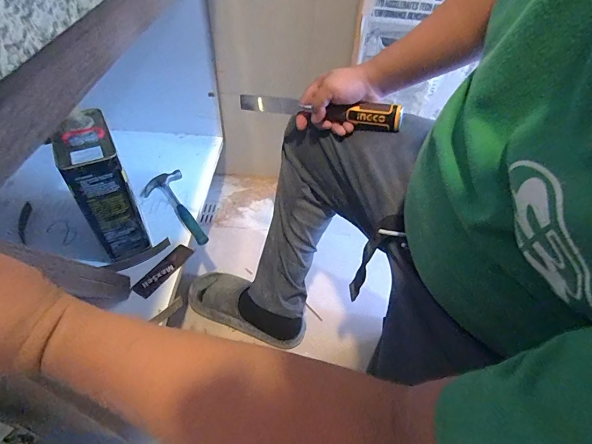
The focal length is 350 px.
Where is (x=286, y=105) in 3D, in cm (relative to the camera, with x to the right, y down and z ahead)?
(-1.5, -19.5, 57.6)

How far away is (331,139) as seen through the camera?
0.563 m

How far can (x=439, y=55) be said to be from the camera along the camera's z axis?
18.35 inches

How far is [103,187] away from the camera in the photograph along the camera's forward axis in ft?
1.912

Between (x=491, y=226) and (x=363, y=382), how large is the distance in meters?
0.133

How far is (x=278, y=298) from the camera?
27.93 inches

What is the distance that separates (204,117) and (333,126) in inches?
21.78

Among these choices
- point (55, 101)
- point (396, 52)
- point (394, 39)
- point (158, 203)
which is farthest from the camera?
point (158, 203)

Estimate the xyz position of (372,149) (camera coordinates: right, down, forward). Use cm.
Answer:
(11.7, -11.2, 53.1)

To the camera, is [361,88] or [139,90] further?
[139,90]

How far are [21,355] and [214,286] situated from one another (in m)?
0.603

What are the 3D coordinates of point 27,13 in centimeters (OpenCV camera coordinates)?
(-18.7, -14.5, 24.0)

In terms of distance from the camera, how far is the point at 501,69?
23.2 centimetres

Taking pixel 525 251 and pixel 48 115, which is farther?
pixel 48 115

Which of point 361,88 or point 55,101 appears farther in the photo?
point 361,88

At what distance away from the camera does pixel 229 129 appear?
3.327ft

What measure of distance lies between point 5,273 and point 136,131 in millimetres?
854

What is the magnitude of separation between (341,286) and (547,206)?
72.5cm

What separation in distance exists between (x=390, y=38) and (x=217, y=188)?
0.654 metres

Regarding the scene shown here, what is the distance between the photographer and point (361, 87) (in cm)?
50.7

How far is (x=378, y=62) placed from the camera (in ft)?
1.605

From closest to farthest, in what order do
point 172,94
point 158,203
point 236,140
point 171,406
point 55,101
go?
point 171,406 → point 55,101 → point 158,203 → point 172,94 → point 236,140

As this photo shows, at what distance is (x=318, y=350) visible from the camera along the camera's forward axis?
0.777 m
